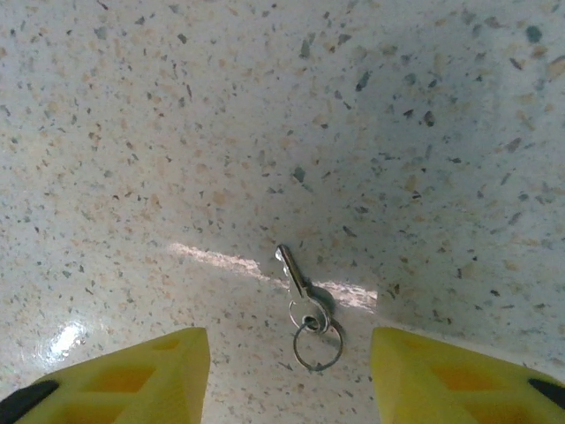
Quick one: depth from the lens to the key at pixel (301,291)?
10.7 cm
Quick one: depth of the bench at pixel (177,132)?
10.3 cm
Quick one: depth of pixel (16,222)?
14.1 cm
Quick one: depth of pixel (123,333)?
14.2 cm
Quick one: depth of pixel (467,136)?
7.9 cm
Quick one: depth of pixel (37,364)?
17.2 cm
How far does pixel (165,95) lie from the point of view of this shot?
10.0 cm
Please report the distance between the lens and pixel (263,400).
12.9 cm
